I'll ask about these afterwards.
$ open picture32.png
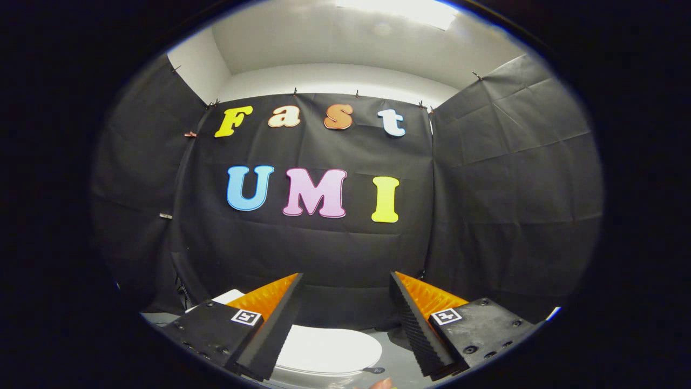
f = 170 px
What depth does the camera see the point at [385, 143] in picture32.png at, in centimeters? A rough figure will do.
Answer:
about 111 cm
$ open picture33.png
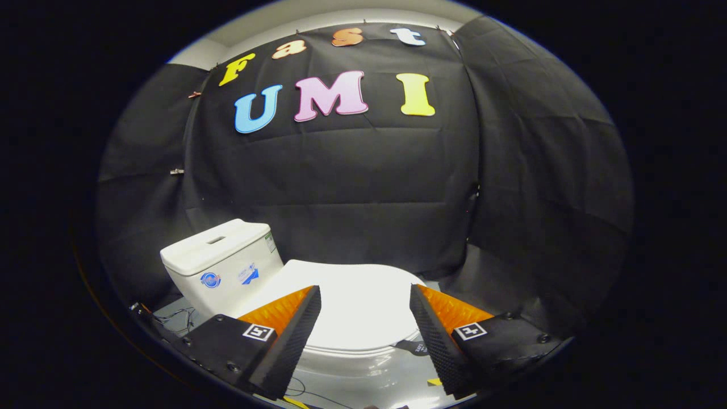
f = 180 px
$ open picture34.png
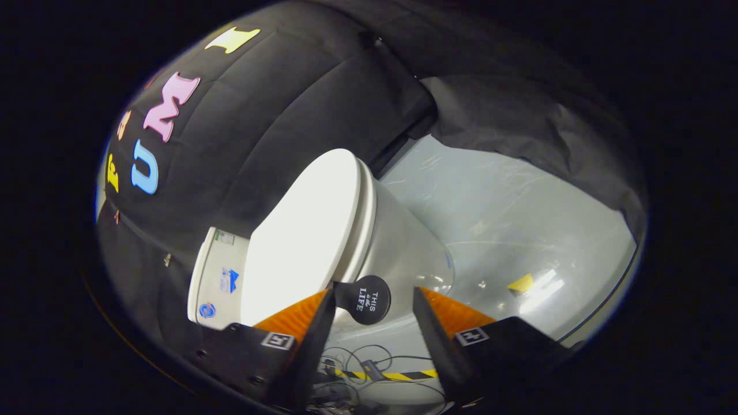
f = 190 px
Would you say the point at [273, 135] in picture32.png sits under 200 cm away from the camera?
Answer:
yes
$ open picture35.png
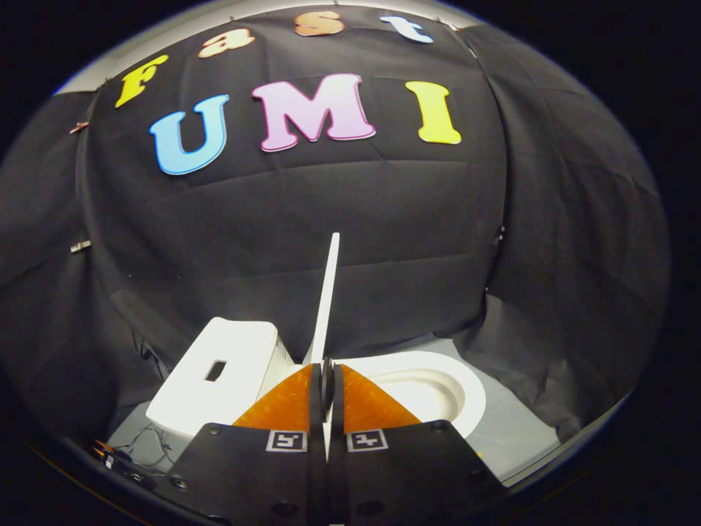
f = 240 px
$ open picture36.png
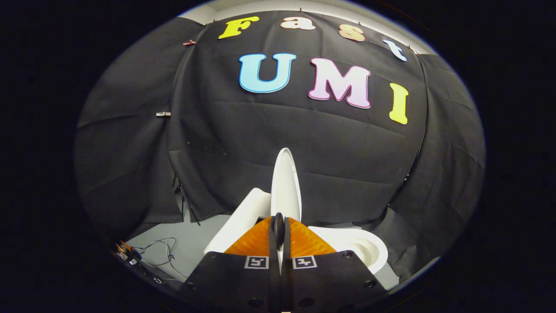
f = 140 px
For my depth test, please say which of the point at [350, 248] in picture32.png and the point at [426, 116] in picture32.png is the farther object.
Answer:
the point at [426, 116] in picture32.png
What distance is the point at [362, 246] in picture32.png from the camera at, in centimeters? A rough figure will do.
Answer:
about 98 cm
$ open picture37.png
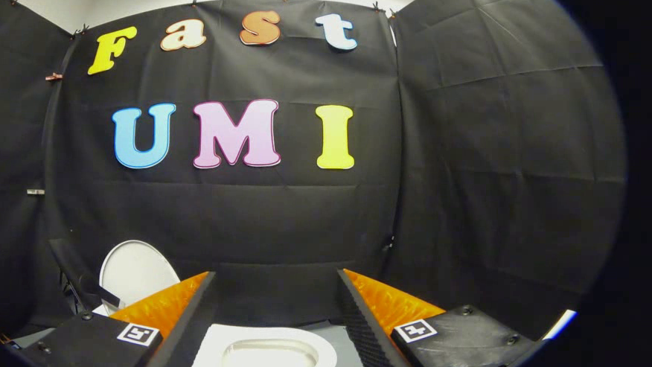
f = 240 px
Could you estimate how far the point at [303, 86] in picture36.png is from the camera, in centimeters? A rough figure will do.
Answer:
about 68 cm
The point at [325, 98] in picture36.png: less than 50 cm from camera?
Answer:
no
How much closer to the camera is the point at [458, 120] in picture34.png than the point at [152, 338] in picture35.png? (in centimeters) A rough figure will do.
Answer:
25 cm
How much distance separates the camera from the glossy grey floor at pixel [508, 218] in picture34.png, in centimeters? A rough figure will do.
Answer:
about 44 cm
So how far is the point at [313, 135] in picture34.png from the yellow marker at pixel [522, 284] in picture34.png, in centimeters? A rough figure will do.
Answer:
about 94 cm
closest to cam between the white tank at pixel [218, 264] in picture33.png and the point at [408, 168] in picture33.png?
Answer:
the white tank at pixel [218, 264] in picture33.png
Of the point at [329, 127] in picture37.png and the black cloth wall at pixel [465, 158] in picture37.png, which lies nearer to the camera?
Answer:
the black cloth wall at pixel [465, 158] in picture37.png
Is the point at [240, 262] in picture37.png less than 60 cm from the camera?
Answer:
no
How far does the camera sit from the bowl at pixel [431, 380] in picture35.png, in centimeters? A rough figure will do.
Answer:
about 56 cm
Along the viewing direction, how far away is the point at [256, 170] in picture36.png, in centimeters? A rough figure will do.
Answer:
about 90 cm
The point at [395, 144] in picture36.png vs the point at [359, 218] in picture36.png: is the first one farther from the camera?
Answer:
no
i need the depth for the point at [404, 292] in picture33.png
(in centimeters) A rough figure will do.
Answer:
about 47 cm
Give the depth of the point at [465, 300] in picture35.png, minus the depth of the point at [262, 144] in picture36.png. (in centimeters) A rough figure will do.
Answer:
19 cm
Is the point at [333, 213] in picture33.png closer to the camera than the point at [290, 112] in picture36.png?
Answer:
no
